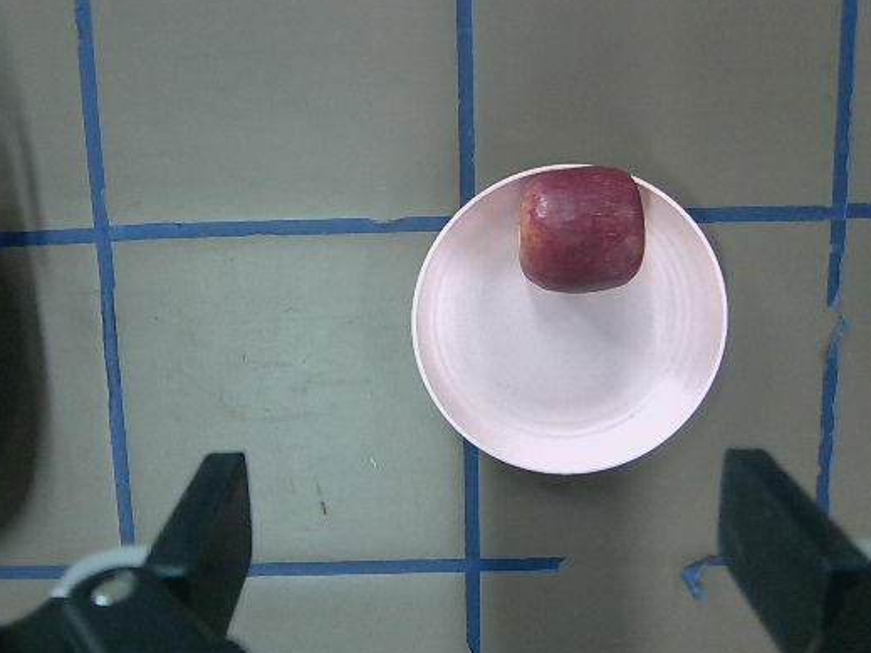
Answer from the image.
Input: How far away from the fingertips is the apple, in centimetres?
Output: about 29.5 cm
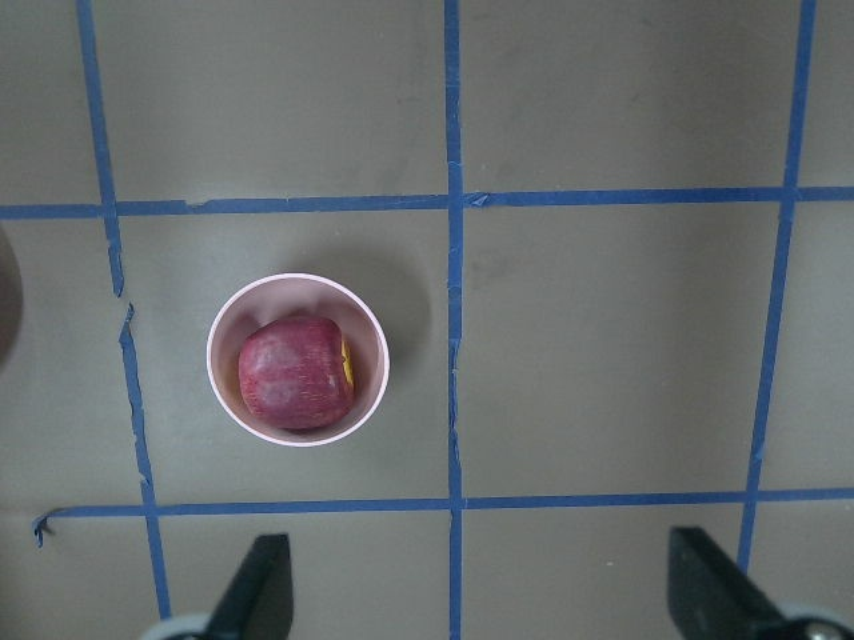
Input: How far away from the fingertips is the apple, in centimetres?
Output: about 24.9 cm
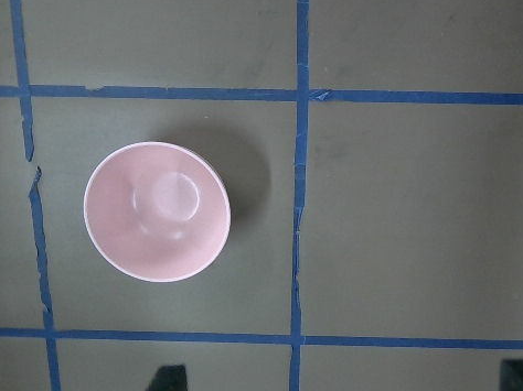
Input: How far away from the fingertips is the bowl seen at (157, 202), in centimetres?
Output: about 33.8 cm
